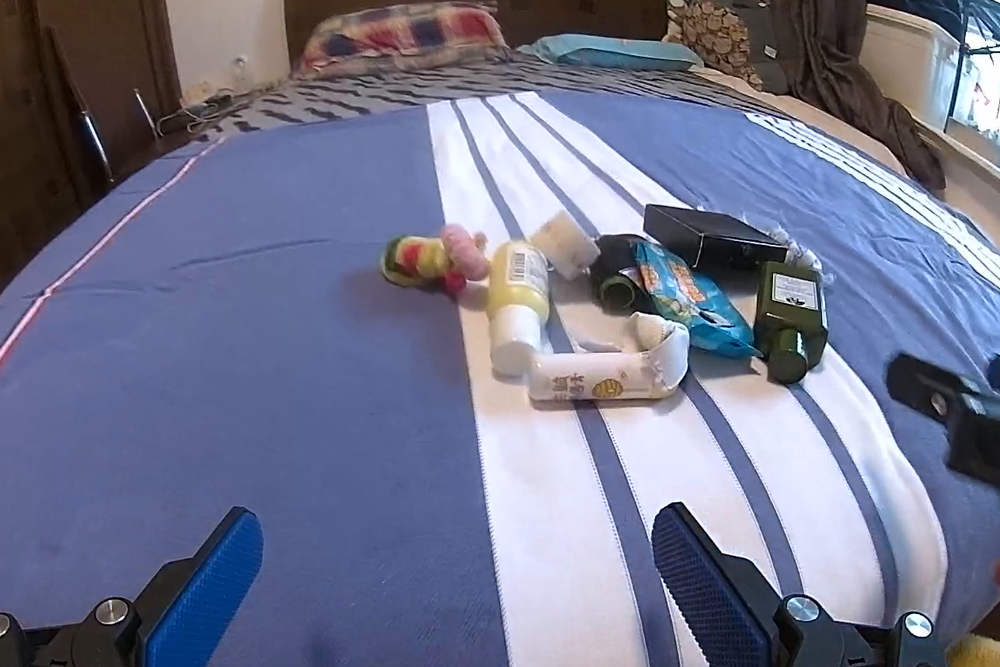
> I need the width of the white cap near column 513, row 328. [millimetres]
About 23 millimetres, judging by the image.
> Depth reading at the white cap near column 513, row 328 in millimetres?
Estimated at 214 millimetres.
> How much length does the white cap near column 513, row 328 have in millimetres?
About 34 millimetres.
